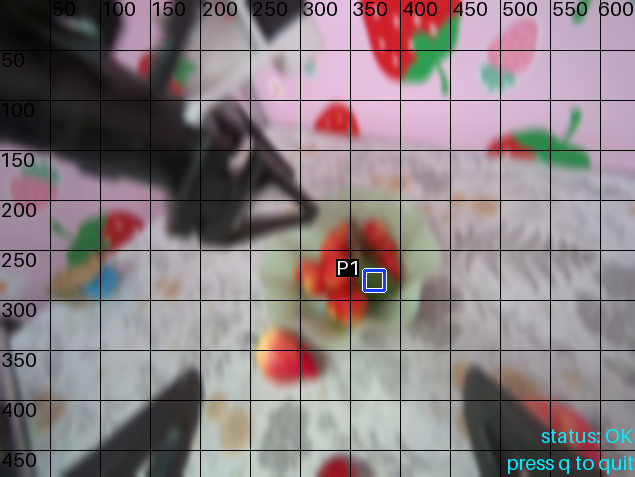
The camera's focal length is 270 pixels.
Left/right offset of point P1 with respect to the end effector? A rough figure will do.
5 centimeters to the right
